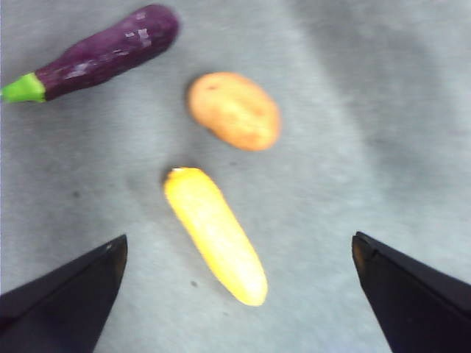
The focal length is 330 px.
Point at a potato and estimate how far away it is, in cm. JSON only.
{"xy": [228, 103], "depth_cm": 30.1}
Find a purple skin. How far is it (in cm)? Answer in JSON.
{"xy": [146, 33], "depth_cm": 30.4}
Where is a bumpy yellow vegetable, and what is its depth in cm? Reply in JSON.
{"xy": [199, 204], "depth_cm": 27.7}
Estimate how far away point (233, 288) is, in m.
0.28
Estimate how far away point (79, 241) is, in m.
0.27
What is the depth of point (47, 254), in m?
0.26
